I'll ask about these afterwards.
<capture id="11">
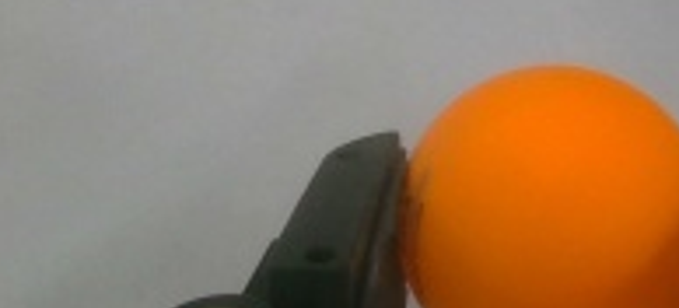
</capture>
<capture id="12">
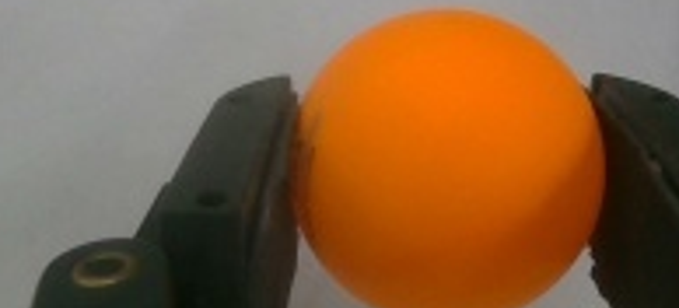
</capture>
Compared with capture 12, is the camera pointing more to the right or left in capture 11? left
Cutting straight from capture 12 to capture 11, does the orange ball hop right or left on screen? right
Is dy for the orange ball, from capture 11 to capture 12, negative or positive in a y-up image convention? positive
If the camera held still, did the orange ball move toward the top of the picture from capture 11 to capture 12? yes
